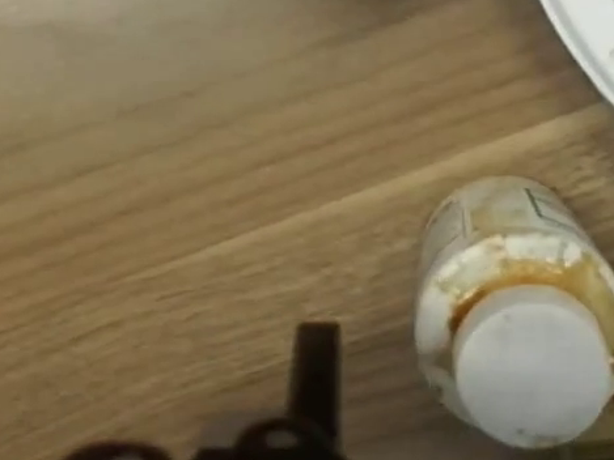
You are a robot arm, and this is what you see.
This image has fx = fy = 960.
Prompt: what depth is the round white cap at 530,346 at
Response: approximately 6.3 in

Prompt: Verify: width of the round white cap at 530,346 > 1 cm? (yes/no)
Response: yes

